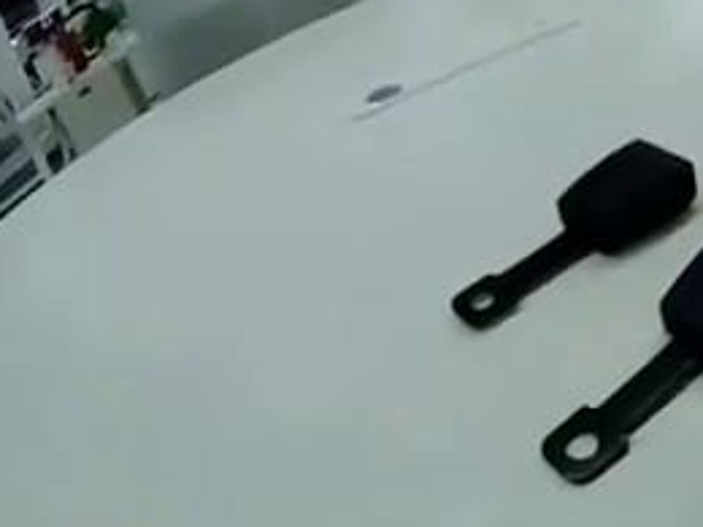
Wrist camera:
Q: Let me know the depth of the point at (623, 482).
1: 308 millimeters 2: 193 millimeters
A: 2: 193 millimeters
Q: Which one is closer up, the point at (104, 495) or the point at (258, 36)?
1: the point at (258, 36) 2: the point at (104, 495)
A: 2: the point at (104, 495)
Q: Does the point at (377, 290) fall at a range of less than 800 millimeters from the camera?
1: Yes 2: No
A: 1: Yes
Q: What's the depth of the point at (225, 279) in this frame?
1: 215 millimeters 2: 431 millimeters 3: 107 millimeters
A: 2: 431 millimeters
Q: What's the camera's distance to the point at (152, 474)?
1: 566 millimeters 2: 309 millimeters 3: 1899 millimeters 4: 1037 millimeters
A: 2: 309 millimeters
Q: Depth to the point at (104, 222), please.
1: 230 millimeters 2: 389 millimeters 3: 658 millimeters 4: 1113 millimeters
A: 3: 658 millimeters
